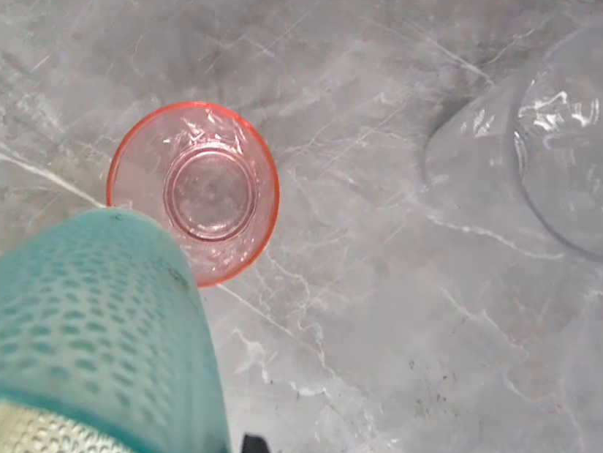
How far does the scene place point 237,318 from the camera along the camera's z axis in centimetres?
32.5

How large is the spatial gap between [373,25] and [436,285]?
0.529 ft

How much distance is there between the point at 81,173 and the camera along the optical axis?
12.27 inches

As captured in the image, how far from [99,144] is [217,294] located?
0.123 meters

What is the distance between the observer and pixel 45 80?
30.6 centimetres

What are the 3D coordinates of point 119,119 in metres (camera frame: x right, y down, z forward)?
(-0.122, -0.068, 0.312)

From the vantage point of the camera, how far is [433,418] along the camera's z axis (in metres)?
0.338

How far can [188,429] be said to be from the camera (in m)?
0.080

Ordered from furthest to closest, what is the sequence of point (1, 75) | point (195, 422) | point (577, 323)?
point (577, 323) > point (1, 75) > point (195, 422)

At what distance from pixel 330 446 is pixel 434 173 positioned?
17.6 centimetres

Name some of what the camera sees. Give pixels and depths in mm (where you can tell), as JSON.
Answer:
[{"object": "pink tumbler", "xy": [192, 192], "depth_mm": 318}, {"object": "clear tumbler", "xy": [590, 140]}]

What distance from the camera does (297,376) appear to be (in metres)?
0.330

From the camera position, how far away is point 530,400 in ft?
1.124

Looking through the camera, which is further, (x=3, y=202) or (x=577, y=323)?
(x=577, y=323)

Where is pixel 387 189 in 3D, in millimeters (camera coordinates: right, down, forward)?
(53, -23, 329)

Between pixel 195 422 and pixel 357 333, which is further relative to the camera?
pixel 357 333

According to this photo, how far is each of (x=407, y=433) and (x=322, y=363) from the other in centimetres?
6.6

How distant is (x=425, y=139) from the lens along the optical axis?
33.0 cm
